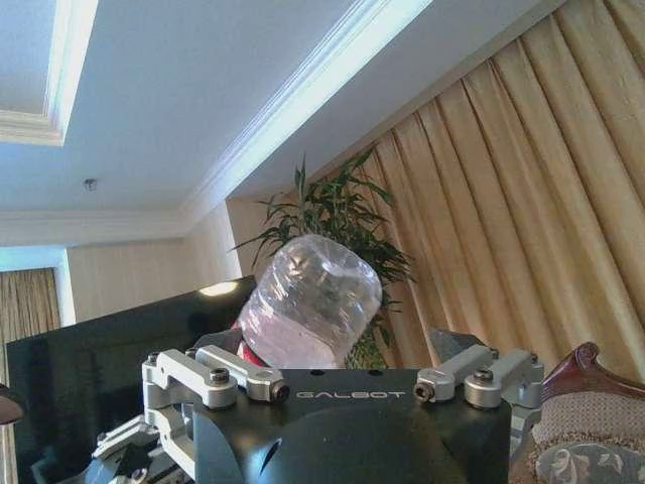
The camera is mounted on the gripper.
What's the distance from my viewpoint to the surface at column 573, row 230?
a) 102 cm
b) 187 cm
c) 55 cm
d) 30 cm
b
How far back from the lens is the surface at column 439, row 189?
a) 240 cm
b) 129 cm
a
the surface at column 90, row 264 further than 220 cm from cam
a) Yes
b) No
a
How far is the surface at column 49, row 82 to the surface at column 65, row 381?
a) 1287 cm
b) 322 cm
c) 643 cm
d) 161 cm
d
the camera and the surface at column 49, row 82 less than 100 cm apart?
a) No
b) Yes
a
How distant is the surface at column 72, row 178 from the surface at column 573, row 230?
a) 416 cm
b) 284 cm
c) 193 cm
b
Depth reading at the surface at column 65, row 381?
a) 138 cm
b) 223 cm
b
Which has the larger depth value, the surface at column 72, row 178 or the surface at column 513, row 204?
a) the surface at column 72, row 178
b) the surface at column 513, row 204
a
